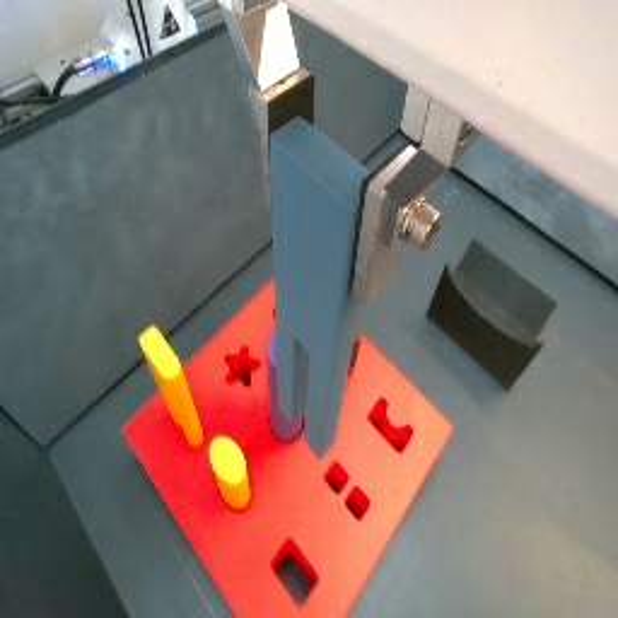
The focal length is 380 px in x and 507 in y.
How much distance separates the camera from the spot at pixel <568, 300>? Around 52.0 centimeters.
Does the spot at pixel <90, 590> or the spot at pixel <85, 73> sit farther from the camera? The spot at pixel <85, 73>.
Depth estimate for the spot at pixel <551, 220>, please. Around 56.1 centimeters.
